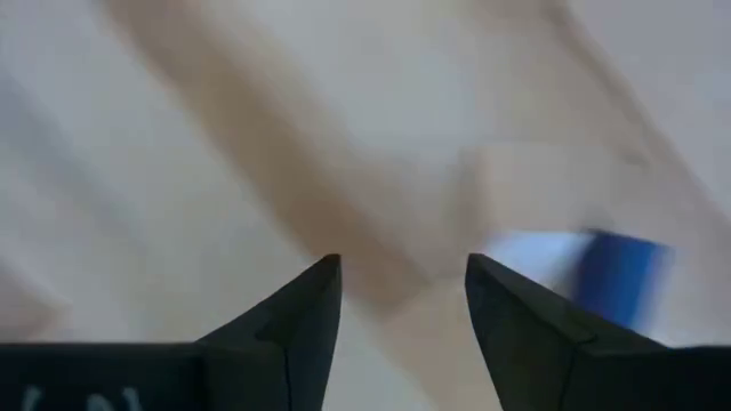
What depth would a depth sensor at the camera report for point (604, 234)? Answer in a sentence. That's 13.7 cm.
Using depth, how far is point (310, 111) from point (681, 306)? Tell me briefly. Best guess: 15.6 cm.
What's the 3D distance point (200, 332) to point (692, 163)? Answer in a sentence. I'd say 19.2 cm.
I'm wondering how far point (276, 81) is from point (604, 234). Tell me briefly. Best guess: 13.1 cm.
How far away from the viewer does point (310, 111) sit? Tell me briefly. About 13.1 cm from the camera.
